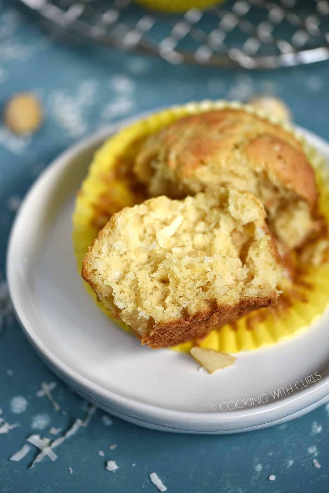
gripper aperture needed for the muffin at (184, 264)? -> 6.0 cm
I want to know how far the muffin at (184, 264) is from the camera. -> Close to 22.1 cm.
How far from the camera would you say the browned muffin crust at (234, 166) is? -> It's about 24.9 cm away.
What's the biggest dimension of the nut piece on liner at (212, 358)? -> Best guess, 1.5 cm.
